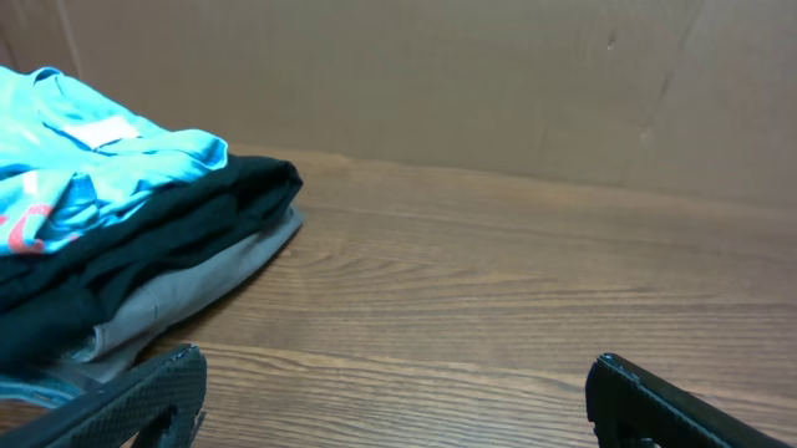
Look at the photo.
Aligning the TCP with the dark garment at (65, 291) requires a shift to the left.
To line up with the light blue T-shirt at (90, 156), the gripper must shift left.
The axial distance from the jaws to the dark garment is 99 millimeters.
Along the gripper's pointing direction, the light blue T-shirt lies ahead of the fingertips by 218 millimeters.
